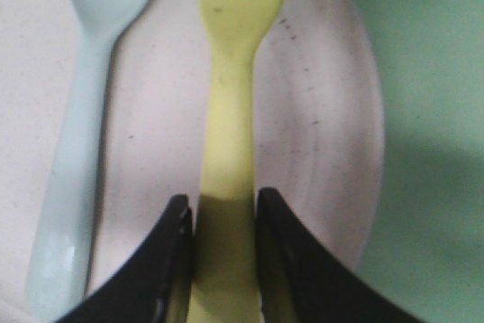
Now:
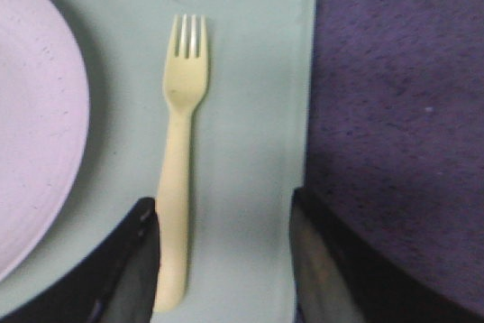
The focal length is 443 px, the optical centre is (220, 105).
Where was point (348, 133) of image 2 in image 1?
out of view
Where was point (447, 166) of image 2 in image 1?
out of view
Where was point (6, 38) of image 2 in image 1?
hidden
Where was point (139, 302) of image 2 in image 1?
on the gripper
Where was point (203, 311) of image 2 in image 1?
out of view
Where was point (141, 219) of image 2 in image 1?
on the gripper
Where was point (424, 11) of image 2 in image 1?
out of view
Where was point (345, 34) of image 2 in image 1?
out of view
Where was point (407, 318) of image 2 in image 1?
on the gripper
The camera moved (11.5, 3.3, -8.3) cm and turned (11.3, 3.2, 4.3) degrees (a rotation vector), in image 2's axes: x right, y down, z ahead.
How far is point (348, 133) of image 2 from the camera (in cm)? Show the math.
In image 1: out of view, so can't triangulate
Depth by eye ≈ 25.6 cm
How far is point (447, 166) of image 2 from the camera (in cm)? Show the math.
In image 1: out of view, so can't triangulate
Depth by eye ≈ 25.3 cm
